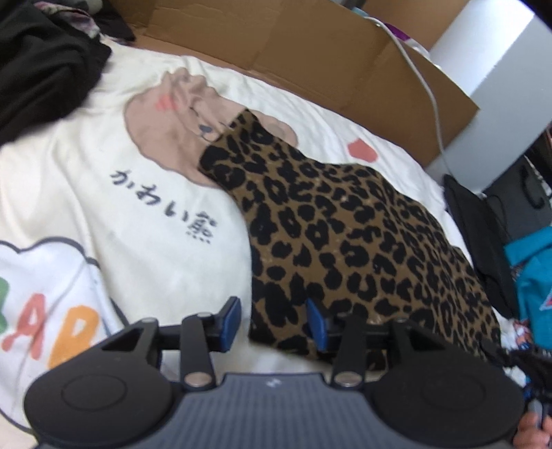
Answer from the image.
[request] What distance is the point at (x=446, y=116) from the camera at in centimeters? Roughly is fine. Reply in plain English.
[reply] The point at (x=446, y=116) sits 40 cm from the camera.
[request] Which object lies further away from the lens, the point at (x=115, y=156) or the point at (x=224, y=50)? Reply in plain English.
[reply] Comparing the point at (x=115, y=156) with the point at (x=224, y=50), the object at greater depth is the point at (x=224, y=50).
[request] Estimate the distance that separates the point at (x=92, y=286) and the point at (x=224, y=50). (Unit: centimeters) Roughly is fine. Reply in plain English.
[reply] The distance from the point at (x=92, y=286) to the point at (x=224, y=50) is 55 cm.
